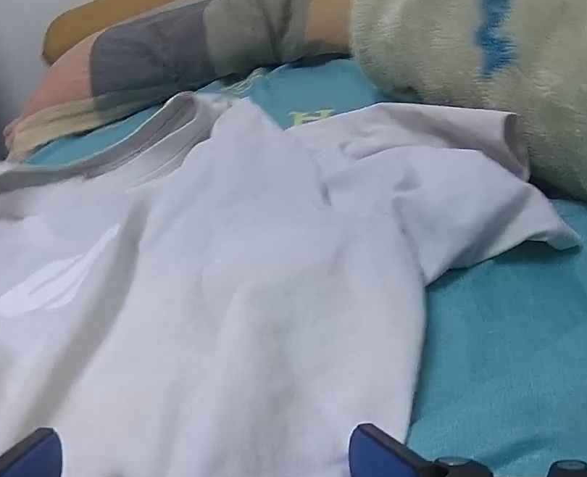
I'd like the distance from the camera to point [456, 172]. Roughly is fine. 288 millimetres
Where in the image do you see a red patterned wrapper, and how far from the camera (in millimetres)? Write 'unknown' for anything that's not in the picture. unknown
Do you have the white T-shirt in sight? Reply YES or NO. YES
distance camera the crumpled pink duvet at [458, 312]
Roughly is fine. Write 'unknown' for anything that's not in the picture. unknown
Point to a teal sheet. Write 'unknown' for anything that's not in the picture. [546, 351]
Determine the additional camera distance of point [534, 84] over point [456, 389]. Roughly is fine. 83 millimetres
